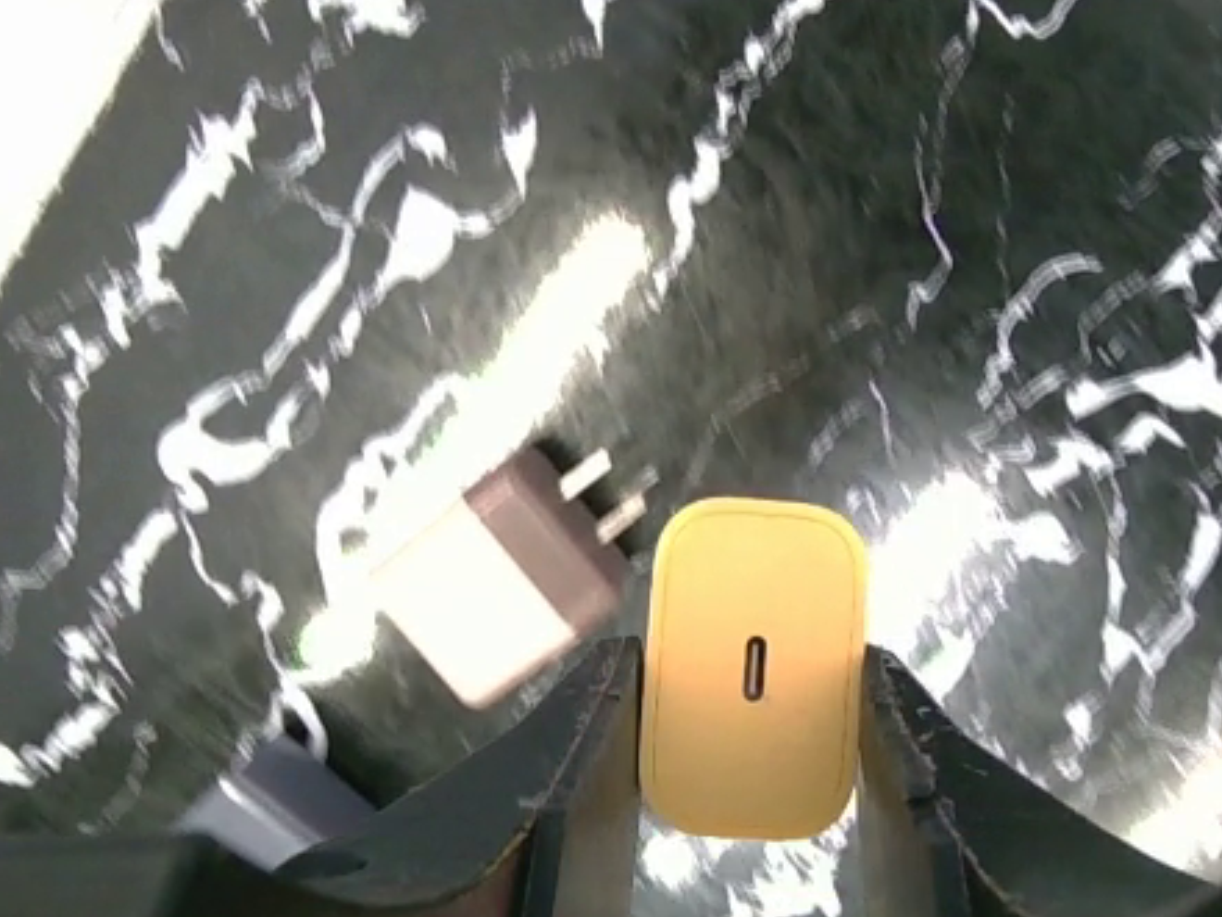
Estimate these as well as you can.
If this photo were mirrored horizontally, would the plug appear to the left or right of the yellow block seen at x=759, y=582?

right

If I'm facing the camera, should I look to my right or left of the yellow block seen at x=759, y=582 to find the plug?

right

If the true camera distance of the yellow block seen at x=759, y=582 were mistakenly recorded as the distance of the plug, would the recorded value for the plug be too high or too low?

too low

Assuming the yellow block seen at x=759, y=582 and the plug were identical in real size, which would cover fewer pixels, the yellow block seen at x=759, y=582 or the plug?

the plug

